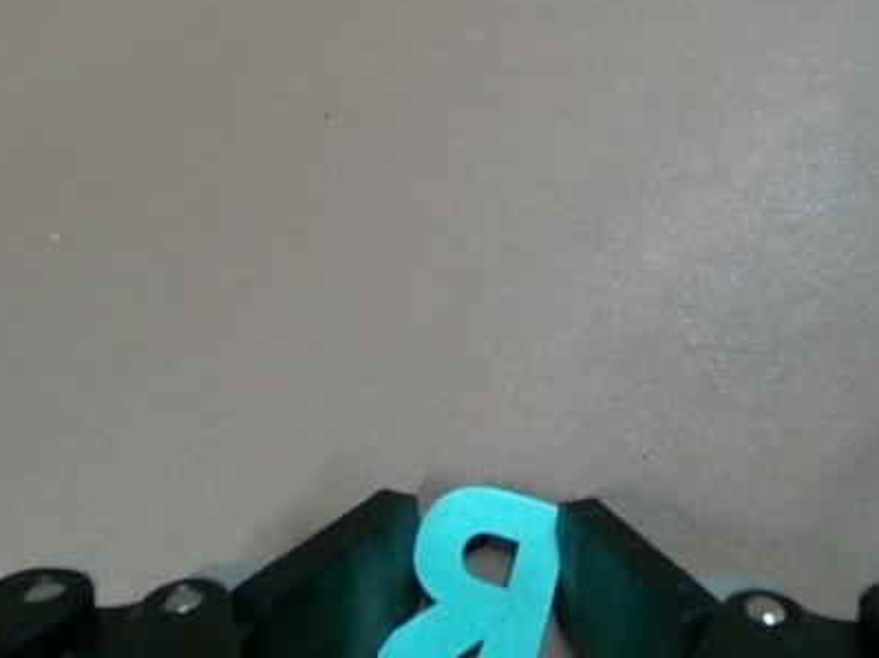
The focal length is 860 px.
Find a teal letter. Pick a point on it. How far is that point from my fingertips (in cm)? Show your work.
Where the fingertips would meet: at (489, 549), depth ≈ 16.4 cm
Teal letter: at (478, 597), depth ≈ 14.2 cm
Forward = object depth - fingertip depth = 14.2 - 16.4 = -2.2 cm
Right of the fingertips ≈ -0.1 cm
Down from the fingertips ≈ 0.0 cm
Straight-line distance = sqrt(forward^2 + right^2 + down^2) = sqrt((-2.2)^2 + (-0.1)^2 + 0.0^2) = 2.2 cm
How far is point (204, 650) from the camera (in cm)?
9.7
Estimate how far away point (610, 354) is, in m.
0.163
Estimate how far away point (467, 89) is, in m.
0.188
